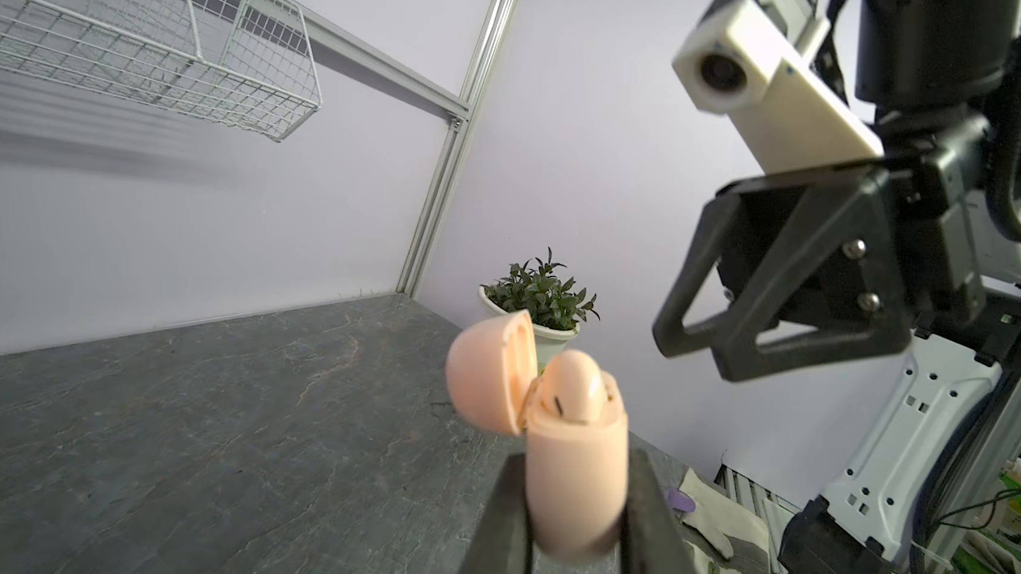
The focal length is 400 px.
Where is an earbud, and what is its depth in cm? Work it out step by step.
Position in the image: (573, 390)
Edges: (544, 371), (606, 402)
Size in pixels = sqrt((606 - 544)**2 + (402 - 371)**2) = 69 px
Actual size ~ 1.4 cm
Distance = focal length * actual size / size in pixels = 400 * 1.4 / 69 = 8.1 cm
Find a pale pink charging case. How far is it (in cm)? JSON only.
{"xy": [577, 453], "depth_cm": 7.2}
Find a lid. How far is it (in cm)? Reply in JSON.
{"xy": [493, 373], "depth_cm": 8.1}
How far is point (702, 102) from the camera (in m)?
0.176
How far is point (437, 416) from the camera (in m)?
0.533
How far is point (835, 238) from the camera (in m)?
0.142
